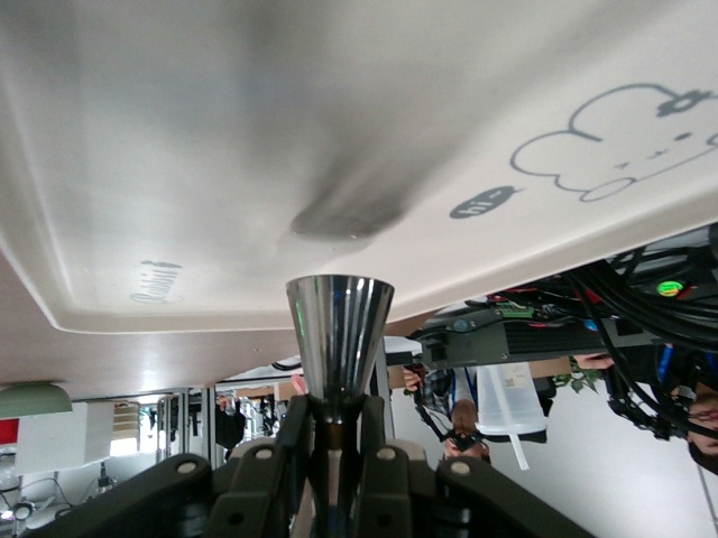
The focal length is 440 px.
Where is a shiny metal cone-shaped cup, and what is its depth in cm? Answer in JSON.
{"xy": [340, 311], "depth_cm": 14.9}
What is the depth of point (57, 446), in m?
1.914
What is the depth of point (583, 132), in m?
0.115
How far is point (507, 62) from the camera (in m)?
0.085
